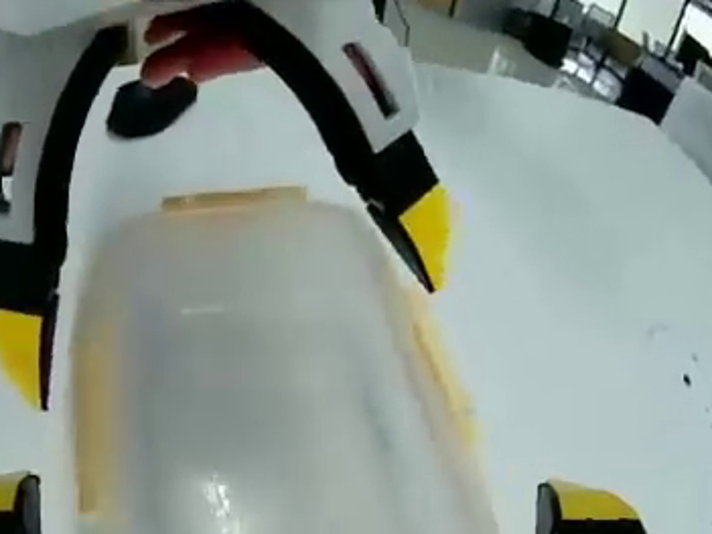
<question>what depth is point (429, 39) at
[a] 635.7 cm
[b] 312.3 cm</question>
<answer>[b] 312.3 cm</answer>
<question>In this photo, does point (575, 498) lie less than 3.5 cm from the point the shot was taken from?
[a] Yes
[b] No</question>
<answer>[b] No</answer>
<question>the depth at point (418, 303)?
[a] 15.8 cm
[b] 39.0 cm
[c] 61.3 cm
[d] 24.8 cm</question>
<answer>[d] 24.8 cm</answer>
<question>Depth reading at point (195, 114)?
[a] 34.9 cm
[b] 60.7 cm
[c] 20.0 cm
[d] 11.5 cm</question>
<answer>[a] 34.9 cm</answer>
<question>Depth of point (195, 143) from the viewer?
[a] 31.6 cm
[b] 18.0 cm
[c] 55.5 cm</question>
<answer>[a] 31.6 cm</answer>
